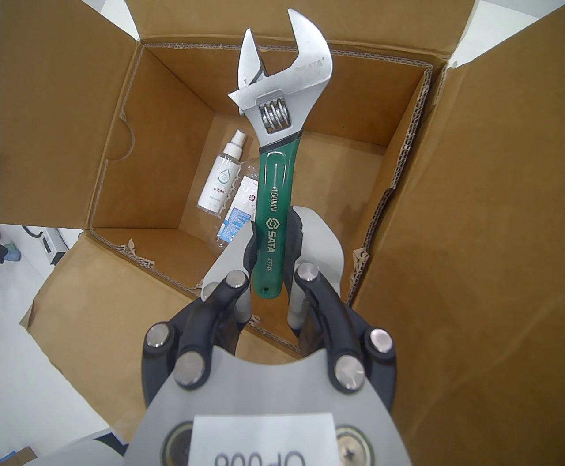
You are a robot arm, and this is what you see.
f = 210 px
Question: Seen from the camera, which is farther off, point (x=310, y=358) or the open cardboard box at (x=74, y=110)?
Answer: the open cardboard box at (x=74, y=110)

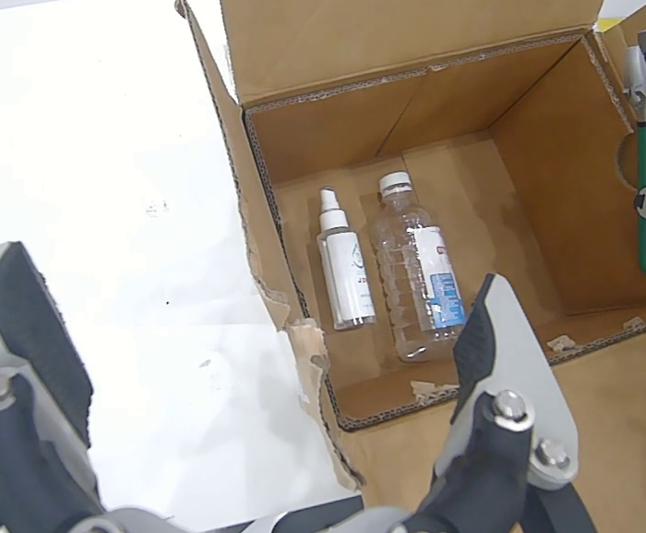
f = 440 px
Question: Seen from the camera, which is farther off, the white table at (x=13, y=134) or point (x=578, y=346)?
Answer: the white table at (x=13, y=134)

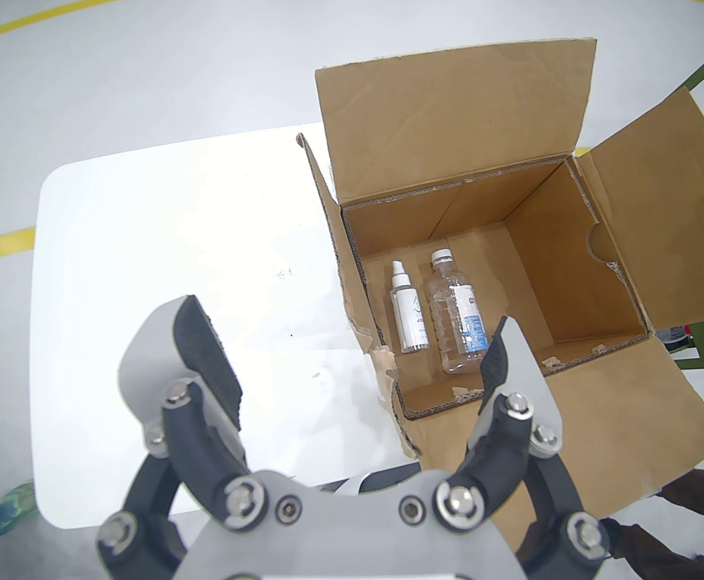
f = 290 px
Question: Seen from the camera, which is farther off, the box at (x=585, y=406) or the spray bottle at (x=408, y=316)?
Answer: the spray bottle

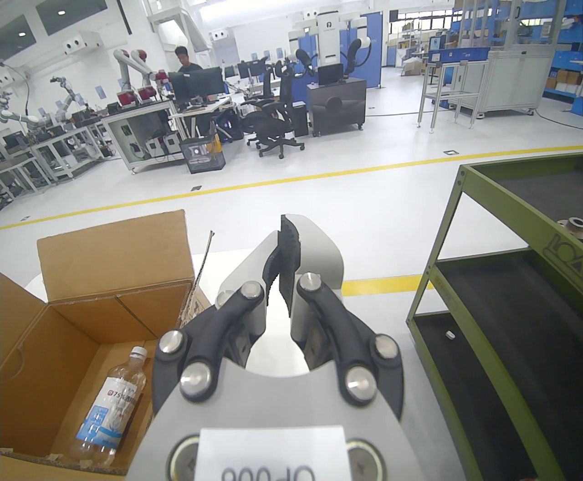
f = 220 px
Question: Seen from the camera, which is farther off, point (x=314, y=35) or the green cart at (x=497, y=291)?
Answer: point (x=314, y=35)

